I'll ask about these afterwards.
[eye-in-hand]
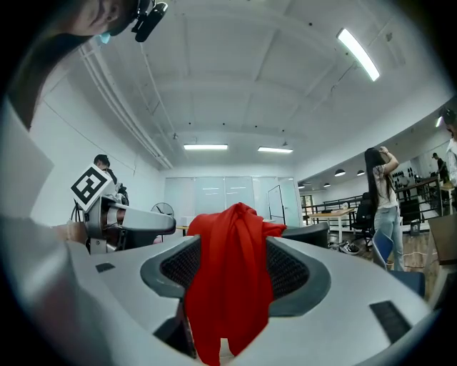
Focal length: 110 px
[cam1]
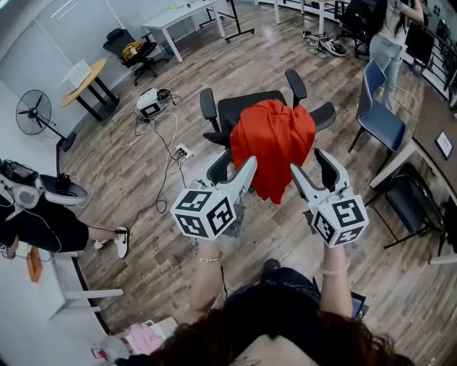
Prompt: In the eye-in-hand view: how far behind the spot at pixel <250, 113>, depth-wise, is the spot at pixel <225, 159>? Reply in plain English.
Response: Around 1.4 m, I think.

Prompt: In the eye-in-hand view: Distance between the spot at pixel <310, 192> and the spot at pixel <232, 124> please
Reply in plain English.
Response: Roughly 6.3 m.

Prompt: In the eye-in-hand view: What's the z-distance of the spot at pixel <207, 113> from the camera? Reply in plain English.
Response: It's 2.8 m away.

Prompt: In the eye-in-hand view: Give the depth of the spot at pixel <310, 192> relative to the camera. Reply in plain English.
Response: That's 5.9 m.

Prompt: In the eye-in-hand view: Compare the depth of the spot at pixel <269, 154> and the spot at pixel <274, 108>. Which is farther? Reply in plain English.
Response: The spot at pixel <269, 154> is further.

